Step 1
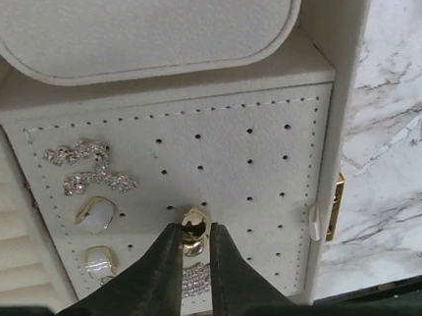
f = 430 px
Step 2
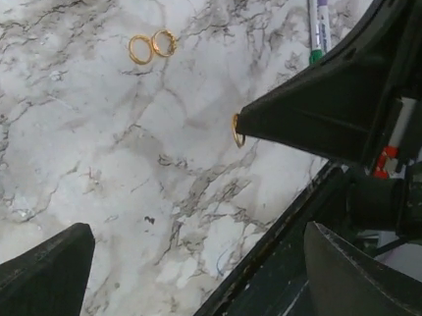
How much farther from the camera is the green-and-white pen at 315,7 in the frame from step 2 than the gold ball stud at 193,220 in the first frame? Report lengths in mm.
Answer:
317
